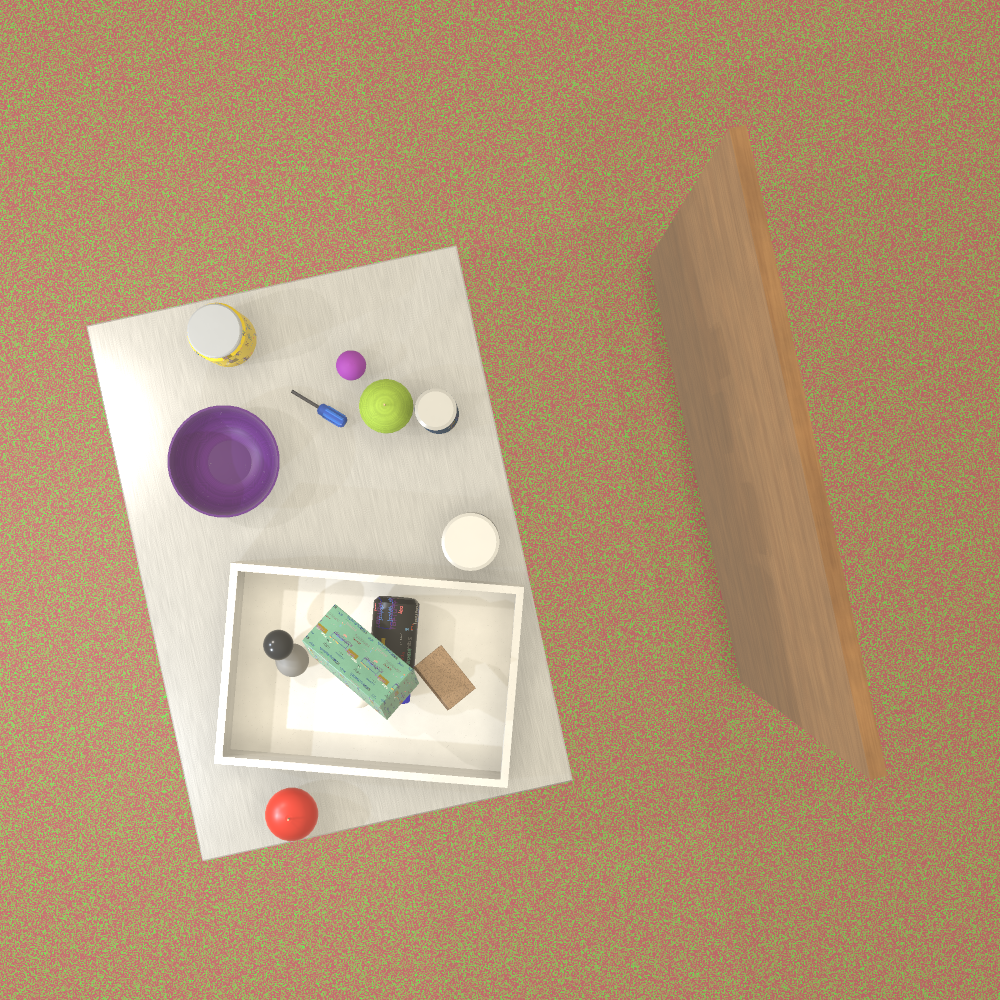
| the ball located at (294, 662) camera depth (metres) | 2.41 |
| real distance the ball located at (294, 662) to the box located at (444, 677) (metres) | 0.20 |
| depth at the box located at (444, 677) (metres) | 2.38 |
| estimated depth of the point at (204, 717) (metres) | 2.45 |
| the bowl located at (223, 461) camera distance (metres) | 2.45 |
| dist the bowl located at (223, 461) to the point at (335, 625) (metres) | 0.29 |
